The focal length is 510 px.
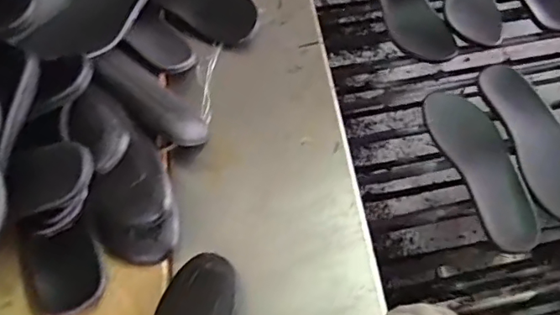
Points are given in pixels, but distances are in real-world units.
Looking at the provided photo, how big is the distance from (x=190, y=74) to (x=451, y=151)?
394 mm

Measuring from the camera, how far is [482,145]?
2.193 feet

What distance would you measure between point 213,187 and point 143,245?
10.9 centimetres

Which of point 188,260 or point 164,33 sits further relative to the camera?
point 164,33

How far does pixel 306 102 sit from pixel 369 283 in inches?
10.76

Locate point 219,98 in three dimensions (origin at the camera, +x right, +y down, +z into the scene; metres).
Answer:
(-0.083, -0.084, 0.747)

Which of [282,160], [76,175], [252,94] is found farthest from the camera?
[252,94]

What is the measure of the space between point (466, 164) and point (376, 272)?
0.191 m

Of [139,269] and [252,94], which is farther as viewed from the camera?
[252,94]

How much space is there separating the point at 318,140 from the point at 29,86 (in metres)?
0.342

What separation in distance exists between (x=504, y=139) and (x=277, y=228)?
334mm

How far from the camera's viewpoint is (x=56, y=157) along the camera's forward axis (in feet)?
2.013

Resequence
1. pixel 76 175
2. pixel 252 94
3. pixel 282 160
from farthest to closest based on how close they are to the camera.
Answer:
pixel 252 94, pixel 282 160, pixel 76 175

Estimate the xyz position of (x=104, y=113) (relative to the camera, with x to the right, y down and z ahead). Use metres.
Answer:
(-0.216, -0.056, 0.684)

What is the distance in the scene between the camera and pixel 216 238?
647 millimetres

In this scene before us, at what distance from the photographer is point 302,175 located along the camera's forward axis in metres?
0.670

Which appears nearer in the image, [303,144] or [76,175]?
[76,175]

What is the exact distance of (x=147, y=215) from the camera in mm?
631

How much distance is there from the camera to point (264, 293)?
60.1 cm

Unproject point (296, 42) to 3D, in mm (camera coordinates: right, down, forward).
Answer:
(28, -181, 799)

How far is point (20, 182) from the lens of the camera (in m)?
0.623

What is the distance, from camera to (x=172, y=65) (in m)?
0.772

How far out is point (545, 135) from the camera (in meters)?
0.662
